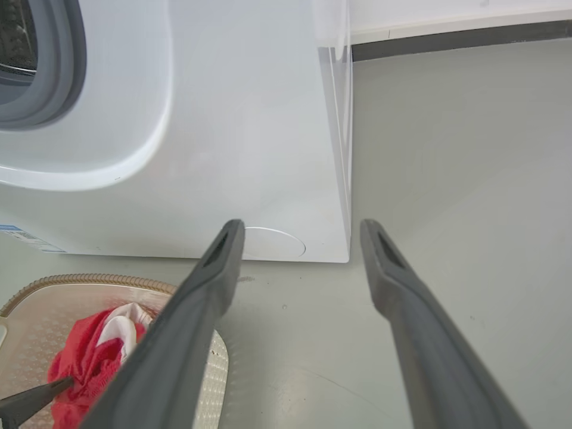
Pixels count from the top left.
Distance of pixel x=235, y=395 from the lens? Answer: It's about 15.9 in away.
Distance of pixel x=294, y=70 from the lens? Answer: It's about 7.2 in away.
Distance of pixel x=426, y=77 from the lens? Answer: It's about 26.2 in away.
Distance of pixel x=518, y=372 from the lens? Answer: It's about 13.2 in away.
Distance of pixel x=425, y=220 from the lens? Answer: It's about 18.7 in away.
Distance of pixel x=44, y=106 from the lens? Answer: It's about 10.4 in away.
